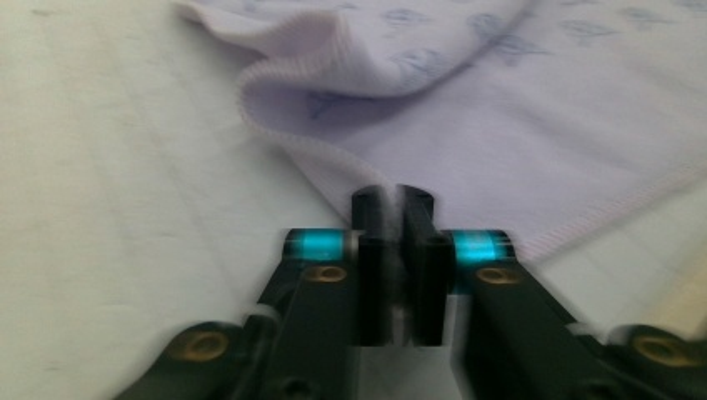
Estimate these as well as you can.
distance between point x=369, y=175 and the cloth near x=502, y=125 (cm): 7.9
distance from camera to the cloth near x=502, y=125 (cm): 15.6
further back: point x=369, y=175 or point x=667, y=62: point x=667, y=62
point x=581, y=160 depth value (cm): 14.6
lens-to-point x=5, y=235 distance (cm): 10.6
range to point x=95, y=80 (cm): 15.1
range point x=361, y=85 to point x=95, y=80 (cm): 11.3
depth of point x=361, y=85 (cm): 13.5
